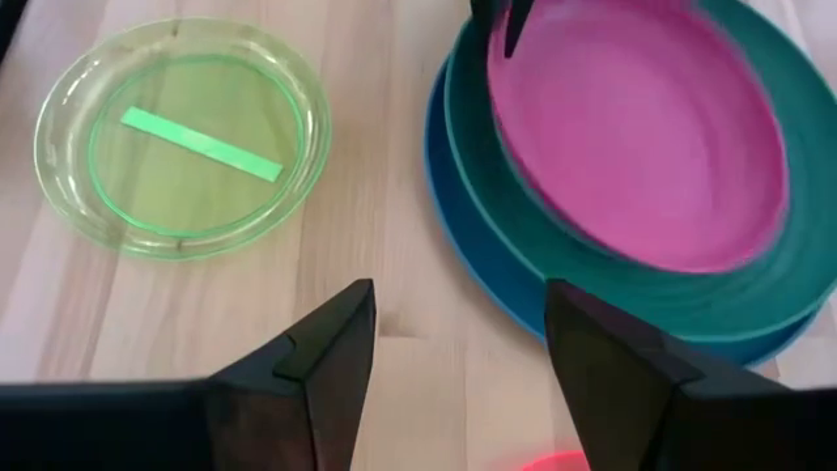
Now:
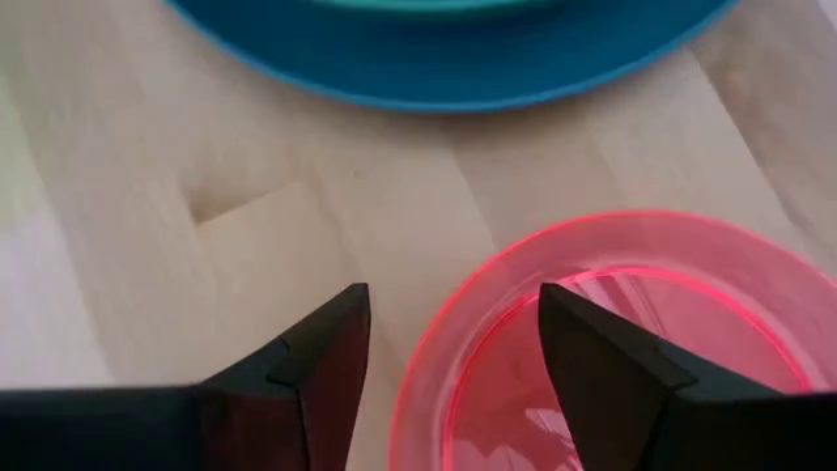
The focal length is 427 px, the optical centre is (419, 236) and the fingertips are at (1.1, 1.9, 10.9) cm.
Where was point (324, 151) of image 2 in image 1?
[476, 331]
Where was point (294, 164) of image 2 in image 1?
[455, 330]
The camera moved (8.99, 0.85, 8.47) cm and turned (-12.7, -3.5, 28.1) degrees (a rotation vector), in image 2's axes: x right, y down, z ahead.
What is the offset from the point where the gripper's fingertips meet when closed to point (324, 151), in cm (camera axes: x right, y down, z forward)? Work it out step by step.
In image 1: (476, 331)
Lens distortion: small
Without the rotation = (476, 331) rotated by (12.7, 3.5, -28.1) degrees = (516, 195)
Disparity in x = 516 - 324 = 192 px
Pixels from centre = 516 - 419 = 97 px
Depth = (focal length × move right - pixels from centre × move ahead) / disparity = (427 × 8.99 - 97 × 8.47) / 192 = (3838.73 - 821.59) / 192 = 3017.14 / 192 = 15.7 cm
Right of the camera = (x - centre x) × depth / focal length = (324 - 419) × 15.7 / 427 = -3.5 cm
Down from the camera = (y - centre y) × depth / focal length = (151 - 236) × 15.7 / 427 = -3.1 cm
From the fingertips = (right, down, depth) - fingertips = (-3.5, -3.1, 15.7) - (1.1, 1.9, 10.9) = (-4.6, -5.0, 4.8) cm
Is that point where the fingertips would close? no
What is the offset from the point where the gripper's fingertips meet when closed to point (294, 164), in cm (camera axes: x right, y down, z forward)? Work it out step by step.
In image 1: (455, 330)
Lens distortion: small
Without the rotation = (455, 330) rotated by (12.7, 3.5, -28.1) degrees = (497, 204)
Disparity in x = 497 - 294 = 203 px
Pixels from centre = 497 - 419 = 78 px
Depth = (focal length × move right - pixels from centre × move ahead) / disparity = (427 × 8.99 - 78 × 8.47) / 203 = (3838.73 - 660.66) / 203 = 3178.07 / 203 = 15.7 cm
Right of the camera = (x - centre x) × depth / focal length = (294 - 419) × 15.7 / 427 = -4.6 cm
Down from the camera = (y - centre y) × depth / focal length = (164 - 236) × 15.7 / 427 = -2.6 cm
From the fingertips = (right, down, depth) - fingertips = (-4.6, -2.6, 15.7) - (1.1, 1.9, 10.9) = (-5.7, -4.5, 4.8) cm
Is that point where the fingertips would close? no
